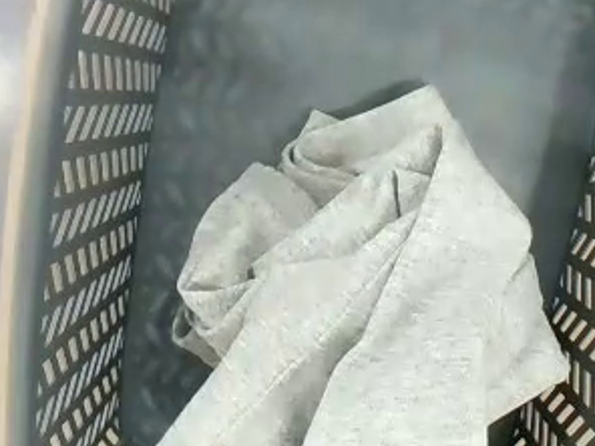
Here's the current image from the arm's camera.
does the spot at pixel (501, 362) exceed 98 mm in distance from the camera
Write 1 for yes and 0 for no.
1
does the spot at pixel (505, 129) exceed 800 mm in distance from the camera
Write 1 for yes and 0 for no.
0
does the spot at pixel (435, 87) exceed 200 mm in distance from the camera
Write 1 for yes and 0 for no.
1
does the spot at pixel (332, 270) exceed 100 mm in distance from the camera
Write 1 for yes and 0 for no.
1
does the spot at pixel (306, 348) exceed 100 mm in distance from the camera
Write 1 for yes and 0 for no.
1
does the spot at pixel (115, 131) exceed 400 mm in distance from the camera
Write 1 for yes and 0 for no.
0
